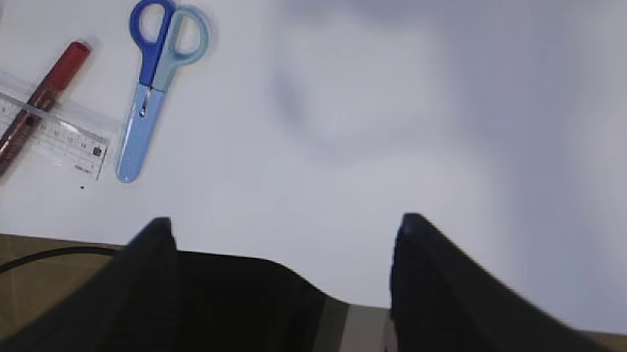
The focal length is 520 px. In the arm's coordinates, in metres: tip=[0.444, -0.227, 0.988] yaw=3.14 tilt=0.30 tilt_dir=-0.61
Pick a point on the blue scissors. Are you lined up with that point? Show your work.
Blue scissors: at (151, 88)
Where the gripper would land: (358, 81)
Gap right in the picture ≈ -0.126 m
Gap up in the picture ≈ -0.008 m
Picture right, in the arm's axes = (cos(yaw), sin(yaw)) = (cos(3.14), sin(3.14)) = (-1.000, 0.002)
Picture up, in the arm's axes = (-sin(yaw), cos(yaw)) = (-0.002, -1.000)
Move = gap right × picture right + gap up × picture up = -0.126 × (-1.000, 0.002) + (-0.008) × (-0.002, -1.000) = (0.126, 0.008) m
Target = tip + move = (0.444, -0.227) + (0.126, 0.008) = (0.570, -0.219) m
Length of the move = √(0.126² + 0.008²) = 0.126 m
Lined up (within 0.02 m)? 0.126 ≥ 0.02, so no
